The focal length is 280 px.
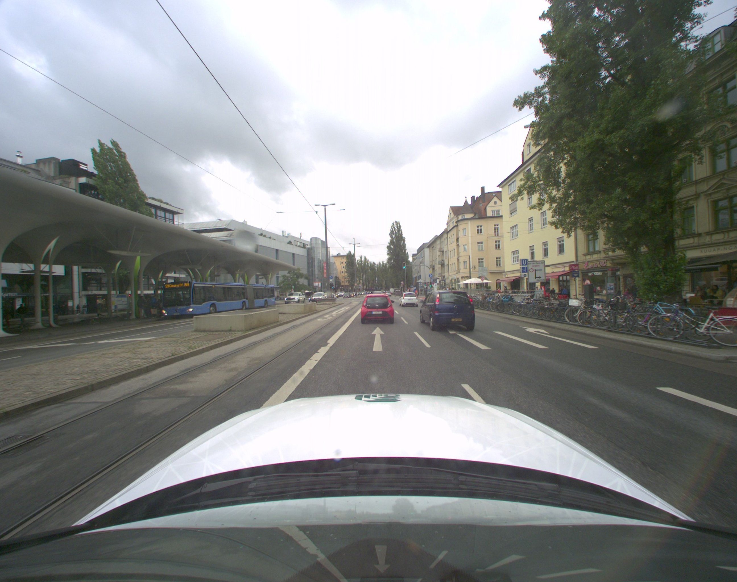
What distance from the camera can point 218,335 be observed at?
9.84m

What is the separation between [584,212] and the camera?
570 inches

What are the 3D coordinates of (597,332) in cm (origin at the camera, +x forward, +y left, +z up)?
(923, -751, -141)

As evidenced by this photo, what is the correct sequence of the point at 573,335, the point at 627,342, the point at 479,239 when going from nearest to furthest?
the point at 627,342
the point at 573,335
the point at 479,239

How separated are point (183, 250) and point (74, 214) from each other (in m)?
13.5

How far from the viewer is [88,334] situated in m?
14.4

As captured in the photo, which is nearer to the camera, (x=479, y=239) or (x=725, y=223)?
(x=725, y=223)

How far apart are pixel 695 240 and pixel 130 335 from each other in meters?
32.2

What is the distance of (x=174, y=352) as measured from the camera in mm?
6758

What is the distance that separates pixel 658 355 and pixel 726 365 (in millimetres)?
1035

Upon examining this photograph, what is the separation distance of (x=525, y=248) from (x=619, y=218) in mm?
27425

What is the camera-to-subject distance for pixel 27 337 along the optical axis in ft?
42.7

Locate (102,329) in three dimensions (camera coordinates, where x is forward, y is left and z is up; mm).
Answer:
(16537, 16257, -2373)

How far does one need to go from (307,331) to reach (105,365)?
19.8 ft

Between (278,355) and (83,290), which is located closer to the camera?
(278,355)

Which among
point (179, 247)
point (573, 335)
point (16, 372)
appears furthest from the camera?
point (179, 247)

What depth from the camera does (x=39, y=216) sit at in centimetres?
1381

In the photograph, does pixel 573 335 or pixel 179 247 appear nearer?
pixel 573 335

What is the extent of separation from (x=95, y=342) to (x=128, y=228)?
12919 mm

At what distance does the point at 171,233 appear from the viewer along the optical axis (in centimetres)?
1985

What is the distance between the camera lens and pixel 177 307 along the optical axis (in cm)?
2143

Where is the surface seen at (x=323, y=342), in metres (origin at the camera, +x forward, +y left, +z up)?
(8.47, 1.54, -1.59)

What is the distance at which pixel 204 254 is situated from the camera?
3057 cm
